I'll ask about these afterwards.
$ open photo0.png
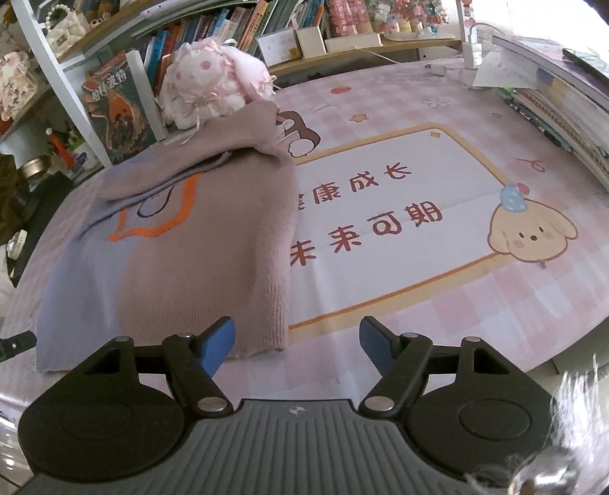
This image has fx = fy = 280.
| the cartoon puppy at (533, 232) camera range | 172 mm. |
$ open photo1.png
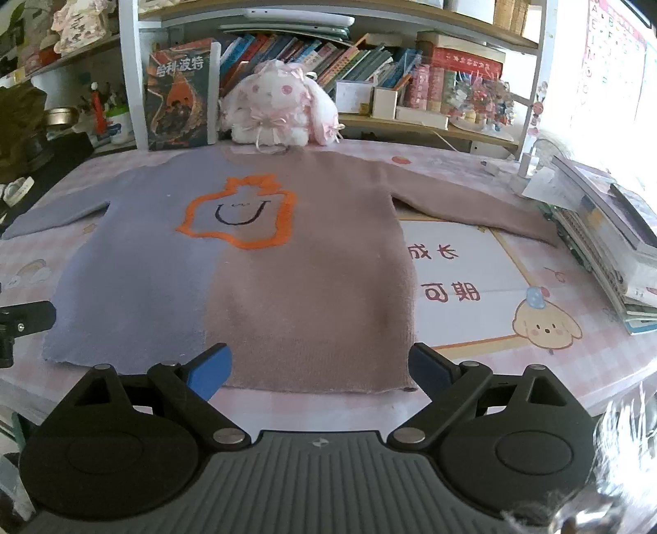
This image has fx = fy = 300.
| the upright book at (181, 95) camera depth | 503 mm. |
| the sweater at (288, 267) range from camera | 288 mm. |
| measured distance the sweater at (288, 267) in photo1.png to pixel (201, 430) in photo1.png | 234 mm. |
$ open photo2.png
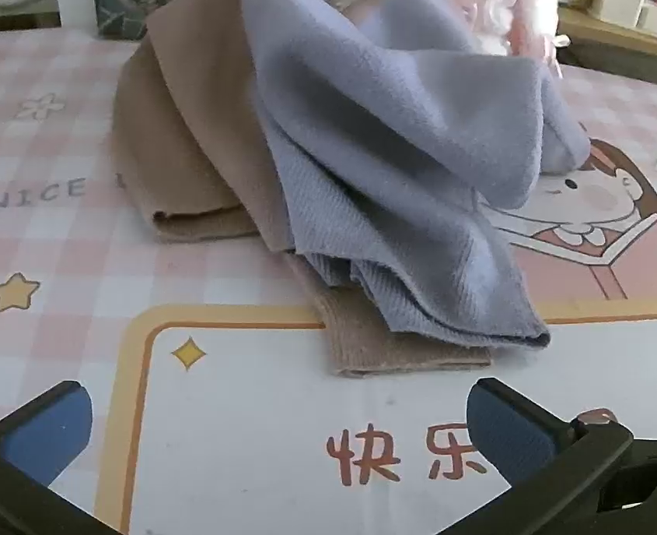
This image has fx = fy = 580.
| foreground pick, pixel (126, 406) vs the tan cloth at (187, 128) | Pixel (126, 406). |
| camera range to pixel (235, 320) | 263 mm. |
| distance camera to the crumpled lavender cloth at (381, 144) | 271 mm. |
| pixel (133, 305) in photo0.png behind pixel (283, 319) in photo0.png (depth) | 37 mm. |
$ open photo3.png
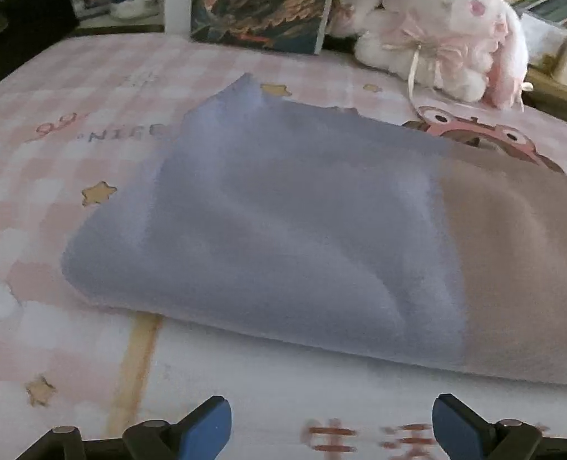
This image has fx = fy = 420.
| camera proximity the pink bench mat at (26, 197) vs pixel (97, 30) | The pink bench mat at (26, 197). |
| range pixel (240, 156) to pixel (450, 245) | 145 mm. |
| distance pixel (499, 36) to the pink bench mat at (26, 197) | 473 mm. |
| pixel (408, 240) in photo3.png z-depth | 225 mm. |
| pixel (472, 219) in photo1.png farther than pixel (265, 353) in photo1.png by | 163 mm. |
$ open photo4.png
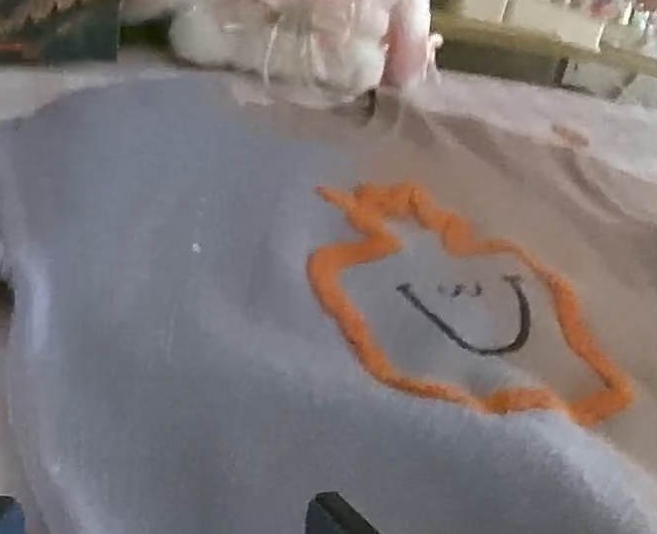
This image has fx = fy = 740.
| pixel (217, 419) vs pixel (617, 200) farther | Pixel (617, 200). |
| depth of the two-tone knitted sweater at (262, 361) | 268 mm. |
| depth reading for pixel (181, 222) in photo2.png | 296 mm. |
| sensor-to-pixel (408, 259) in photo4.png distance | 359 mm. |
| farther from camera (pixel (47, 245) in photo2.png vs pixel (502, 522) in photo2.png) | Pixel (47, 245) in photo2.png. |
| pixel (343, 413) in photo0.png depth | 53 mm. |
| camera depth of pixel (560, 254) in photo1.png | 342 mm. |
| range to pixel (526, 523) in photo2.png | 67 mm. |
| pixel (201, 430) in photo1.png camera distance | 57 mm. |
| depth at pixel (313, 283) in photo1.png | 273 mm. |
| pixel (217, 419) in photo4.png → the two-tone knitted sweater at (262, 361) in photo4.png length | 35 mm. |
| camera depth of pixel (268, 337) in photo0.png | 179 mm. |
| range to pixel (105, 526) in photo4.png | 196 mm. |
